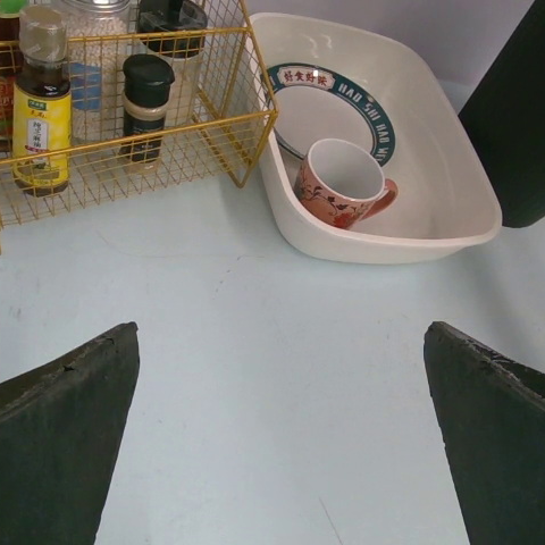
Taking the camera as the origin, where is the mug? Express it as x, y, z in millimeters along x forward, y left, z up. (492, -72, 81)
